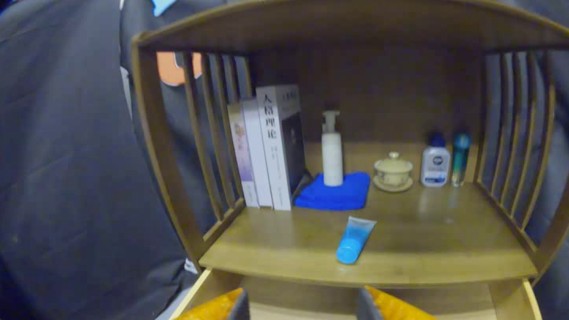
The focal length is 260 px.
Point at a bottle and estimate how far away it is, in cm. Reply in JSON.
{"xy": [437, 154], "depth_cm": 49.4}
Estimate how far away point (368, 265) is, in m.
0.331
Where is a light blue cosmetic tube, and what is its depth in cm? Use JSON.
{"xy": [359, 227], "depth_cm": 40.2}
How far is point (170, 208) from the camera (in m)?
0.315
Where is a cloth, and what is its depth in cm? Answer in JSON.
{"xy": [342, 197], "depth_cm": 50.0}
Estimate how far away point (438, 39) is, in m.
0.334
